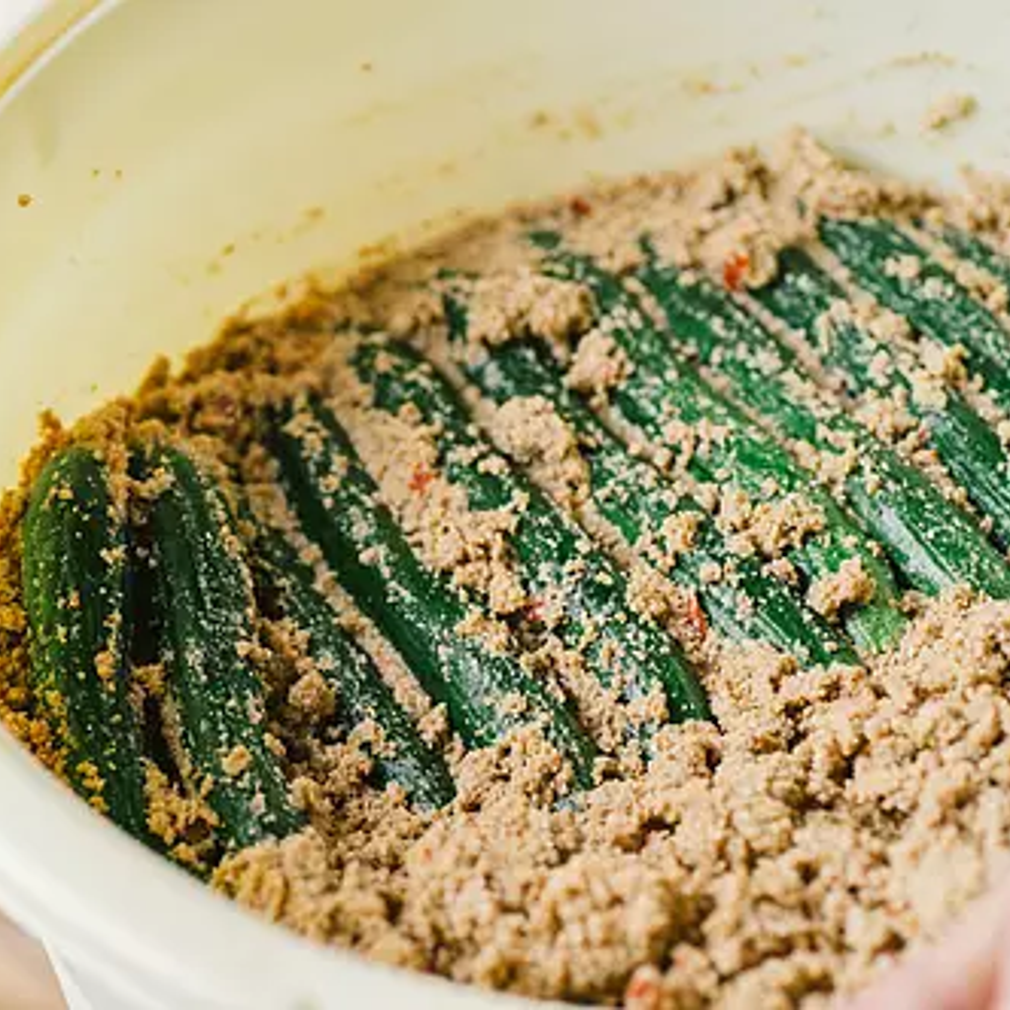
Input: i wonder if the green cucumber at column 731, row 454 is wider than 50 mm
Output: no
Input: depth from camera for the green cucumber at column 731, row 454
Output: The camera's distance to the green cucumber at column 731, row 454 comes out to 868 mm.
